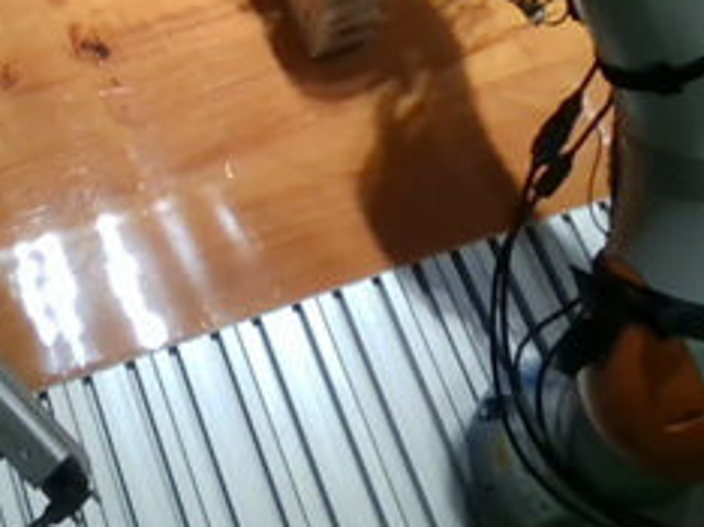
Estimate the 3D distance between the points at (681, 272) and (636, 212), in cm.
5.1
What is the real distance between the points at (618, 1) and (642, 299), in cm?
22.5
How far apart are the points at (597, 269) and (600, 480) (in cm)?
15.7
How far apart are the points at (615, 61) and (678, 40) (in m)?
0.06
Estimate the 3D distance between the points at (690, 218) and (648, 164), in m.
0.04
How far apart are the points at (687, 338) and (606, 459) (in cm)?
11.5
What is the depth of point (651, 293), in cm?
94.5
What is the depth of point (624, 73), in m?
0.91
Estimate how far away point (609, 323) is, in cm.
97.0
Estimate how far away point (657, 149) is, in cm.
92.5
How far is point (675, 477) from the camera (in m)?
0.97
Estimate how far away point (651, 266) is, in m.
0.94
